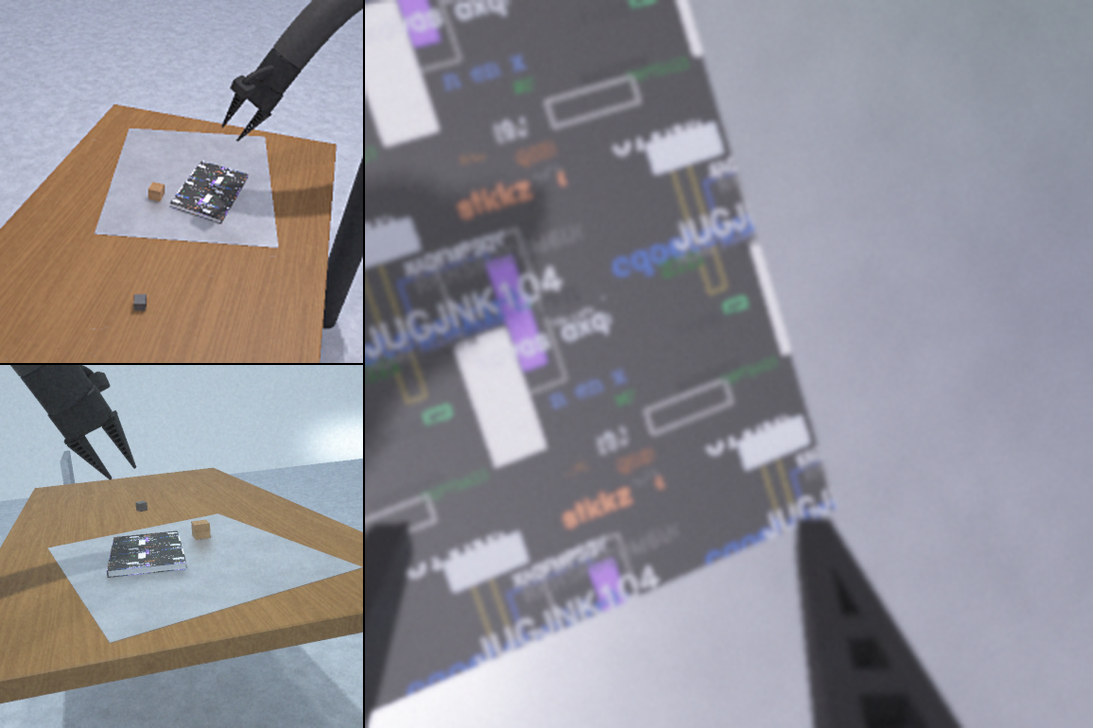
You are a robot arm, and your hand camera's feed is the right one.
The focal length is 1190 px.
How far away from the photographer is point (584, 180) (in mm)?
264

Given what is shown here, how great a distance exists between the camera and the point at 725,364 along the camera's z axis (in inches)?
11.03

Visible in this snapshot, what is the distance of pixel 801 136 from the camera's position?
0.295 metres

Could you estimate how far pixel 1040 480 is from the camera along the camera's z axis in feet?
1.086

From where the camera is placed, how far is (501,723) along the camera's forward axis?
0.915 ft

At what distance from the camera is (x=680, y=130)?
10.67 inches

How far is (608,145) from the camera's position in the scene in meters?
0.265

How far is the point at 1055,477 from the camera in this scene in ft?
1.092
